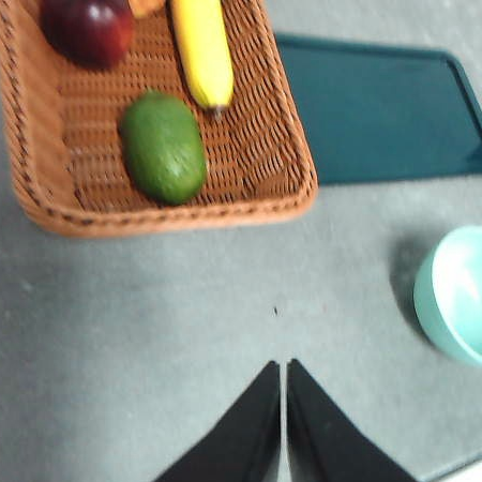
1. Would the NumPy slice img[:, img.shape[1] // 2:] include the red apple?
No
2. If this image loads line by line from the bottom up, which of the red apple or the avocado appears on screen first?
The avocado
3. To guide a person at the camera from the red apple to the banana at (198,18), do I say go left or right?
Right
4. Should a hand pushing the avocado toward the gripper rest on its right side, camera's view?
No
5. Is the avocado's pixel x-coordinate greater than half the image width?
No
